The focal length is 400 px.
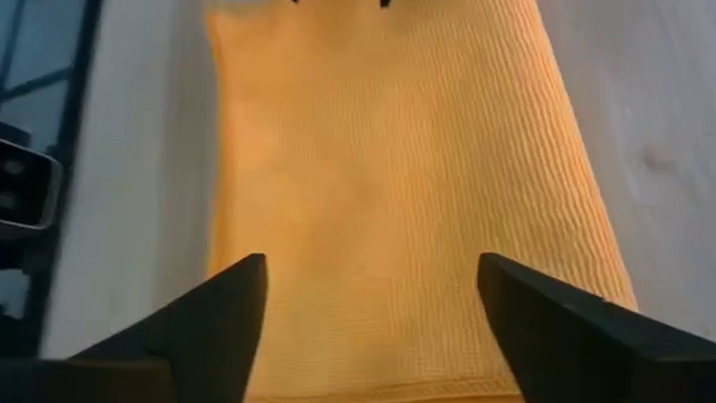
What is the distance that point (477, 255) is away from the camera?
0.144 m

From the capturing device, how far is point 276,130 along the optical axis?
189mm

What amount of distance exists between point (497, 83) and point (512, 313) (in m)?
0.099

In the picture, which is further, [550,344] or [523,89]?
[523,89]

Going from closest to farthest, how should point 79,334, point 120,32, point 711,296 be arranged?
point 711,296 → point 79,334 → point 120,32

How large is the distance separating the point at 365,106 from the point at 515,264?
0.338ft

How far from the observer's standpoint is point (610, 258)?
132 mm

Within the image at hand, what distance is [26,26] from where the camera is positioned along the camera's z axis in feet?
0.980

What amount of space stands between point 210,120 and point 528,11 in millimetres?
160

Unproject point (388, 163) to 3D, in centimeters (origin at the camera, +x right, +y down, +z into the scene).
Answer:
(1.2, -1.6, 16.7)

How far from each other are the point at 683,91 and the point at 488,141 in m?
0.072

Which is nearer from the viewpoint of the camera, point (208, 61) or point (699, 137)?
point (699, 137)

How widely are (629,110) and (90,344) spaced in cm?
26.0

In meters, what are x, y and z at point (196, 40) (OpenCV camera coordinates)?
(-0.096, -0.096, 0.236)

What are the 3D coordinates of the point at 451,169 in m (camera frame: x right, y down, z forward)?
(0.036, -0.012, 0.157)

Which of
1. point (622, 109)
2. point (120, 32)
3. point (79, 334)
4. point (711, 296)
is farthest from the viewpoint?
point (120, 32)

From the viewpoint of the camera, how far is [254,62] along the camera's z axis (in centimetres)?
20.5

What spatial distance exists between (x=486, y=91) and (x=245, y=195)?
0.111m

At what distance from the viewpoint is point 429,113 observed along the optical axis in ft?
0.548

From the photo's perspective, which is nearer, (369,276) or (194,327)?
(194,327)

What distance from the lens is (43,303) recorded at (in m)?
0.210

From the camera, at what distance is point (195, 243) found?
0.193 meters

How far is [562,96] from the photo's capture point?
0.150 meters
